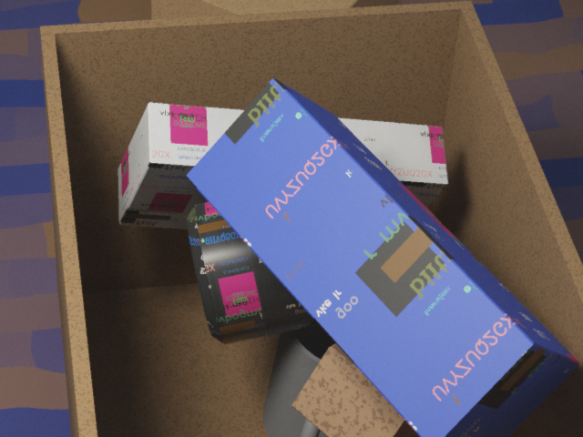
Q1. How much is the distance from the box at 379,270 to the point at 333,90, in inches? A rough figure will do. Return JSON.
A1. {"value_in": 10}

Q2. How much is the distance from the point at 137,6 to the point at 472,183, in inches? A rough figure will do. Return JSON.
A2. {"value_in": 18}

Q3. How much is the distance from the point at 4,53 to the point at 413,210, in inches? A rough figure will do. Return JSON.
A3. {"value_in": 23}

Q4. How much is the distance from the point at 213,138 to the point at 117,179, in inches? A rough figure will do. Return JSON.
A4. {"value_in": 5}

Q5. I wonder if the point at 413,210 is further away from the camera than the point at 333,90. Return JSON.
A5. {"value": false}

Q6. What distance separates the box at 379,270 from the camera, in inches? A rough figure will do. Return JSON.
A6. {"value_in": 31}

Q7. Give me the depth of the point at 137,6. [inches] A rough figure will do. Return JSON.
A7. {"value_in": 53}

Q8. Range to the point at 213,138, in inches? A rough figure will do. Return JSON.
A8. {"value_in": 36}

